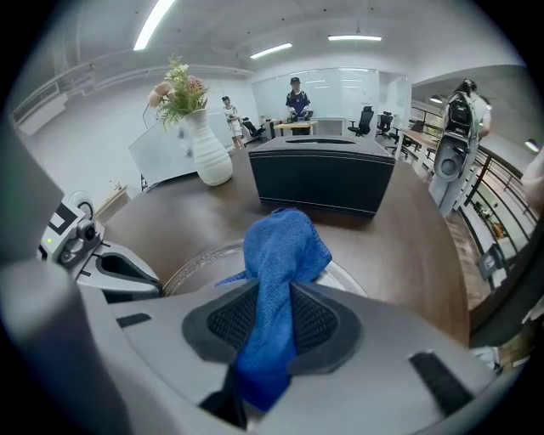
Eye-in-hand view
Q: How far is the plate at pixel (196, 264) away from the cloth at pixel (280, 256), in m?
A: 0.129
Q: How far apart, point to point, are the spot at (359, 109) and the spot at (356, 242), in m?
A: 4.994
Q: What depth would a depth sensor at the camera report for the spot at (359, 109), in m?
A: 2.818
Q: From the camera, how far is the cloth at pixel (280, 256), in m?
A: 0.103
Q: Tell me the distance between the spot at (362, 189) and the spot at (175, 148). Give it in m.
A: 0.604
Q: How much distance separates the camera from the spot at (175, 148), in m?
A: 0.391
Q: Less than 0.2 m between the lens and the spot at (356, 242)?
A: Yes
